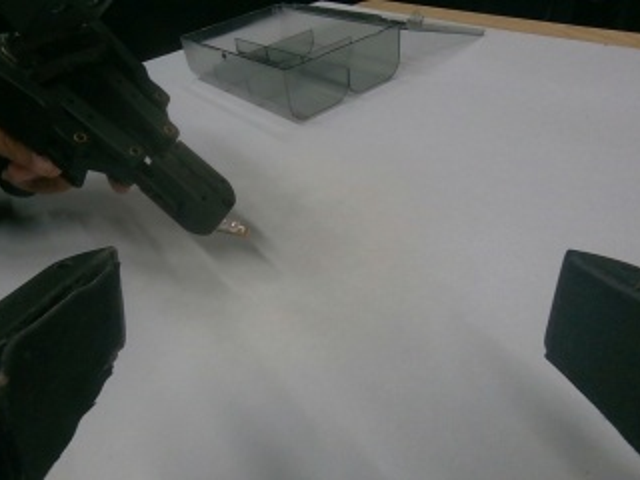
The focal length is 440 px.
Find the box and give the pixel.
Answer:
[297, 55]

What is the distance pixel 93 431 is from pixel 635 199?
0.913 ft

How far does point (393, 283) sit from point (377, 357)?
0.041 metres

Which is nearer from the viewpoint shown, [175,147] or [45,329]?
[45,329]

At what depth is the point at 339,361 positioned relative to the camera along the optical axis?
0.179 meters

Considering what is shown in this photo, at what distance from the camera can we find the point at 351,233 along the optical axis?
0.781 ft

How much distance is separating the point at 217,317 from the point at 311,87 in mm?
207

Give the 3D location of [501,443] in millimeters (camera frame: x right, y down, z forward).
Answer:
(60, 68, 150)

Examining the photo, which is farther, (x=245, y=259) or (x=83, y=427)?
(x=245, y=259)

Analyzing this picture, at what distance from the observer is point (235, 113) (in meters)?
0.371

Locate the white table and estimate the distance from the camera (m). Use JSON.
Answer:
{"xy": [427, 201], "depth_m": 0.252}

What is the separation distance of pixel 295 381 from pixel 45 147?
0.144m

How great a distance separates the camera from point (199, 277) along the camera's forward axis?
0.736 feet

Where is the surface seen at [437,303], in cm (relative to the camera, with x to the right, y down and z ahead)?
(5.1, 2.8, 19.7)

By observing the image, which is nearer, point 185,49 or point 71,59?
point 71,59

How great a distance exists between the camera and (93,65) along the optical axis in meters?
0.195

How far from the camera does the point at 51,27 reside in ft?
0.597

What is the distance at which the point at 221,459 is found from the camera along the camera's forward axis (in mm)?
153

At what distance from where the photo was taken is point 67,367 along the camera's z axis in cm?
6.5
